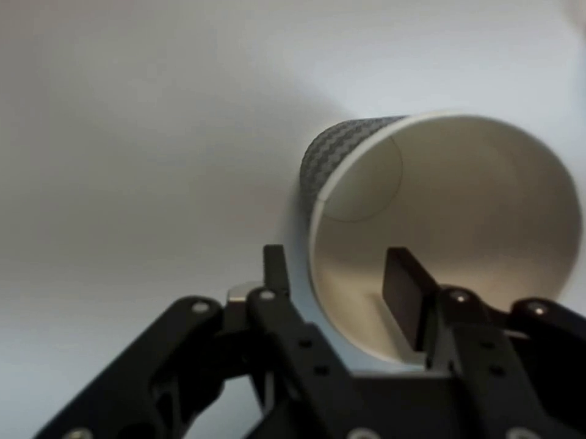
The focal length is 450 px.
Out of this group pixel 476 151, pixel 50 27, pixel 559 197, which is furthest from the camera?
pixel 50 27

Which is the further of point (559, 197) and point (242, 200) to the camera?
point (242, 200)

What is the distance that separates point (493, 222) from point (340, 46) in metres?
0.132

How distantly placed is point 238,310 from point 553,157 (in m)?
0.104

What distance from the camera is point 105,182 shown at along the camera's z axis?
0.261 metres

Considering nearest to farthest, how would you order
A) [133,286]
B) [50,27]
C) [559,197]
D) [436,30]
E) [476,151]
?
[559,197] < [476,151] < [50,27] < [436,30] < [133,286]

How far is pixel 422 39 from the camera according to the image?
0.260 meters

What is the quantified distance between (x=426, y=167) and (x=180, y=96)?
0.143 meters

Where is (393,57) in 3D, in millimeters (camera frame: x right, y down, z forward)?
(56, -92, 261)

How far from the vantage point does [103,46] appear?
0.787 ft

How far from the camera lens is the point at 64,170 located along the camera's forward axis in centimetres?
25.6

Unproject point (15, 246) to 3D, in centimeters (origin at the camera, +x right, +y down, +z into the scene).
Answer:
(-17.2, 1.6, 26.5)

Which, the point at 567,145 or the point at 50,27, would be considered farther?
the point at 567,145

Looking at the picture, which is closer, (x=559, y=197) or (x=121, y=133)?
(x=559, y=197)

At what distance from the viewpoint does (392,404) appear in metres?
0.090

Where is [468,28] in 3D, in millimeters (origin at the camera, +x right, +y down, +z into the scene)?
(98, -107, 261)

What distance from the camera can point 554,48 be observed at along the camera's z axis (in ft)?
0.886

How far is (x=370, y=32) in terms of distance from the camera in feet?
0.837

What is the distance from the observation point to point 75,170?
0.257 meters

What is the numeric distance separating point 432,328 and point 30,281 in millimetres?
251

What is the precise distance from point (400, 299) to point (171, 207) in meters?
0.163

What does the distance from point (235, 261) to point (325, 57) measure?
13.4cm

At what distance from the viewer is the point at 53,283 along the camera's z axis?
0.275 m
